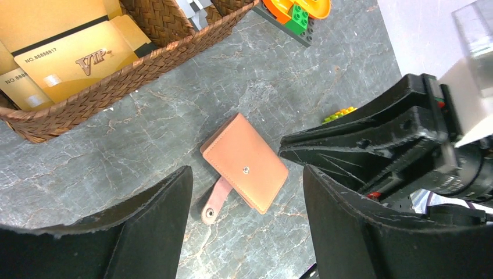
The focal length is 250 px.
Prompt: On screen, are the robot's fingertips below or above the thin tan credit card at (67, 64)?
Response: Below.

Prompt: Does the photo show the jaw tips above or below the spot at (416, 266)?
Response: Above.

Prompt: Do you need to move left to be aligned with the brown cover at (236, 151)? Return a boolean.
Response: True

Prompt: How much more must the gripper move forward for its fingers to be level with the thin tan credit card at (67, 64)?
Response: 11.0 cm.

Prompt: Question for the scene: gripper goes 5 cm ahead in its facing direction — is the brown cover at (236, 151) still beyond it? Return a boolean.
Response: True

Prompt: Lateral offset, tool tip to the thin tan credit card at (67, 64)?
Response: Left: 15.7 cm.

